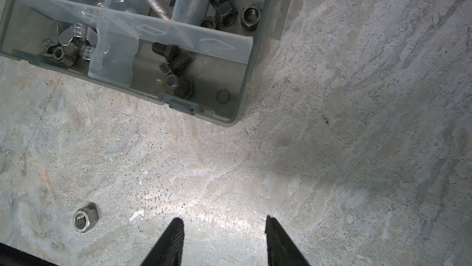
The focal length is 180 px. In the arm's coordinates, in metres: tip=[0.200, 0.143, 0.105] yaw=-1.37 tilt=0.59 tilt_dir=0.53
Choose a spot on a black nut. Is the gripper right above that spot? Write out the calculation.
Black nut: pixel (227, 13)
Going straight down, the gripper lands at: (240, 183)
Error right in the picture ≈ -0.008 m
Error up in the picture ≈ 0.160 m
Picture right, in the arm's axes = (cos(yaw), sin(yaw)) = (cos(-1.37), sin(-1.37)) = (0.199, -0.980)
Picture up, in the arm's axes = (-sin(yaw), cos(yaw)) = (0.980, 0.199)
Move = error right * picture right + error up * picture up = -0.008 * (0.199, -0.980) + 0.160 * (0.980, 0.199) = (0.155, 0.040) m
Target = tip + move = (0.200, 0.143) + (0.155, 0.040) = (0.355, 0.183) m
Distance to move = sqrt(0.155^2 + 0.040^2) = 0.160 m
Lined up (within 0.02 m)? 0.160 >= 0.02, so no
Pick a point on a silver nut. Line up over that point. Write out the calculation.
Silver nut: pixel (86, 216)
Going straight down, the gripper lands at: (240, 183)
Error right in the picture ≈ -0.180 m
Error up in the picture ≈ -0.041 m
Picture right, in the arm's axes = (cos(yaw), sin(yaw)) = (cos(-1.37), sin(-1.37)) = (0.199, -0.980)
Picture up, in the arm's axes = (-sin(yaw), cos(yaw)) = (0.980, 0.199)
Move = error right * picture right + error up * picture up = -0.180 * (0.199, -0.980) + (-0.041) * (0.980, 0.199) = (-0.076, 0.168) m
Target = tip + move = (0.200, 0.143) + (-0.076, 0.168) = (0.124, 0.311) m
Distance to move = sqrt((-0.076)^2 + 0.168^2) = 0.184 m
Lined up before the move (within 0.02 m)? 0.184 >= 0.02, so no
